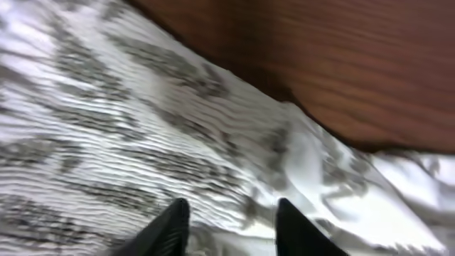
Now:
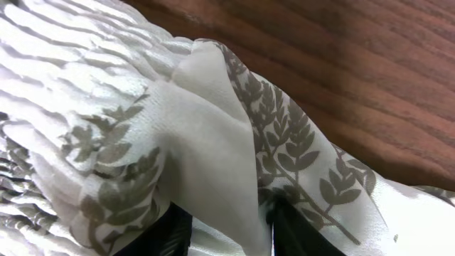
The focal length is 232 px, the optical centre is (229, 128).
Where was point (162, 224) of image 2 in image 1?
on the gripper
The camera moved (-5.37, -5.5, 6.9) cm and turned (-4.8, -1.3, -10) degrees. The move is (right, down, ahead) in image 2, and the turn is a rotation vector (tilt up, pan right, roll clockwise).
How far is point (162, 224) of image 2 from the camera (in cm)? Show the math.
Match in image 1: it moves with the camera, so can't triangulate
Estimated depth ≈ 7.0 cm
